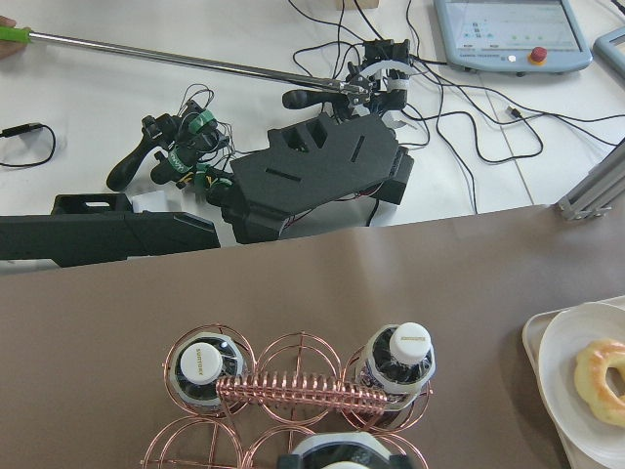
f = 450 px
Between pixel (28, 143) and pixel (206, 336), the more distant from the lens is pixel (28, 143).
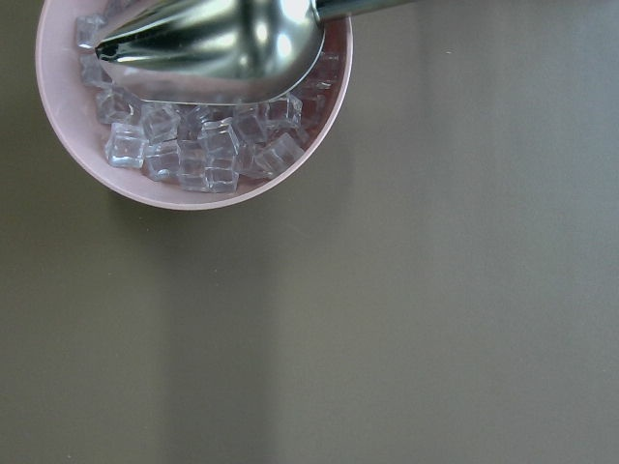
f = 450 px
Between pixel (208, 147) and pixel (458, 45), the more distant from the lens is pixel (458, 45).
